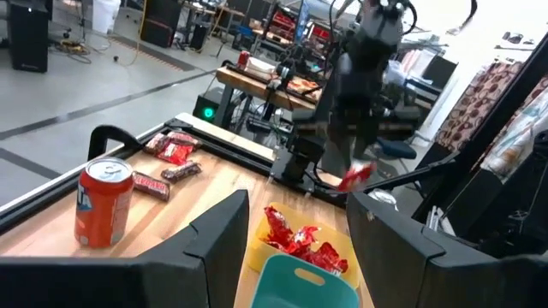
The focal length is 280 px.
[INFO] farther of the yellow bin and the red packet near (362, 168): The yellow bin
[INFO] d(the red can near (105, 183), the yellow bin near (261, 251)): 0.25 m
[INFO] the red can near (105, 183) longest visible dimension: 0.13 m
